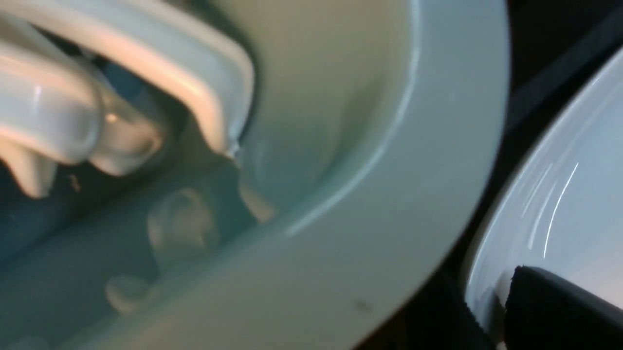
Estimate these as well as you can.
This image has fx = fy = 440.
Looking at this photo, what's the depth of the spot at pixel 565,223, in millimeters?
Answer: Approximately 133mm
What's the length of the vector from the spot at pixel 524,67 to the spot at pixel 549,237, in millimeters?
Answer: Approximately 51mm
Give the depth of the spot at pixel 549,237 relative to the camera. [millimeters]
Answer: Approximately 132mm
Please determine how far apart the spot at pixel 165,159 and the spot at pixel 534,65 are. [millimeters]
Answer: Approximately 106mm
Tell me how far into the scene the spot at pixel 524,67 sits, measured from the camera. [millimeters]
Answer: Approximately 125mm
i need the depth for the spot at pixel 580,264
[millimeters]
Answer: Approximately 135mm
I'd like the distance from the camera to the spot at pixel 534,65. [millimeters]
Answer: Approximately 125mm
